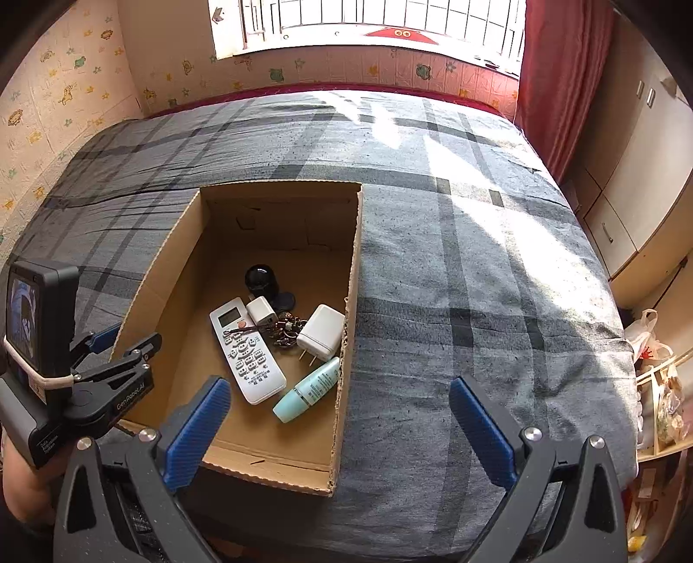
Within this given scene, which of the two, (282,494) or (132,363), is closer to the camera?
(132,363)

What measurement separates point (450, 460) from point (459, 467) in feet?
0.04

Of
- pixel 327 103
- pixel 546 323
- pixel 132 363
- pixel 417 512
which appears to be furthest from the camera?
pixel 327 103

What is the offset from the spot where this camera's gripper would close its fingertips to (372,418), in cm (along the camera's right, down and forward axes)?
(3.0, 8.5, 12.7)

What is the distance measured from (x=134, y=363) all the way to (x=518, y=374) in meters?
0.39

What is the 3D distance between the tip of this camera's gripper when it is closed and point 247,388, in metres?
0.16

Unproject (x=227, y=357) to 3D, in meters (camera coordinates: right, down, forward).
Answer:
(-0.127, 0.063, 0.273)

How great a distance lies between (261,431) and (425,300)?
25.3cm

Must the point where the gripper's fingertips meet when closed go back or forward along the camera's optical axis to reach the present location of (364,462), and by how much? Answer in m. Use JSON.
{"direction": "forward", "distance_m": 0.101}

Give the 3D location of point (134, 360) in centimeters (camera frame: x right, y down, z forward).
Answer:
(-15.3, 4.4, 15.0)

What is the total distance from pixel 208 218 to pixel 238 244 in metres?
0.07

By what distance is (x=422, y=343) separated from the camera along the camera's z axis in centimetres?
29.9

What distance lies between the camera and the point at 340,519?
0.20m

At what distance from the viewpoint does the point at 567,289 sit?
0.32 m

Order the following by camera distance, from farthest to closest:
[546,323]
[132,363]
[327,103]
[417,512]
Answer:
[327,103], [546,323], [417,512], [132,363]

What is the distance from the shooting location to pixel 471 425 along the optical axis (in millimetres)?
89

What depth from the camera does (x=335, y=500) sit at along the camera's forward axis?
0.687ft

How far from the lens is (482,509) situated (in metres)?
0.19

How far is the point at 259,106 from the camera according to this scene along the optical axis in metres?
0.69

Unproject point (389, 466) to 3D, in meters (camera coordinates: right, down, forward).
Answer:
(0.048, 0.166, 0.228)

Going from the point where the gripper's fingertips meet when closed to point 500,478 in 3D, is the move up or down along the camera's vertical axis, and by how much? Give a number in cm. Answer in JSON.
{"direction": "down", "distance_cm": 2.2}

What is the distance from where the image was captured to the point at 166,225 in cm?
43.1

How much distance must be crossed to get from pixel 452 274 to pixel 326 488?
12.13 inches

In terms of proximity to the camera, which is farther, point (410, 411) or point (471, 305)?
point (471, 305)

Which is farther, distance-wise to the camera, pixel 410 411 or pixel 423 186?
pixel 423 186

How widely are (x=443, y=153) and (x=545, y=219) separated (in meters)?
0.28

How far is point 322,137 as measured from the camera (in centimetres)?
56.4
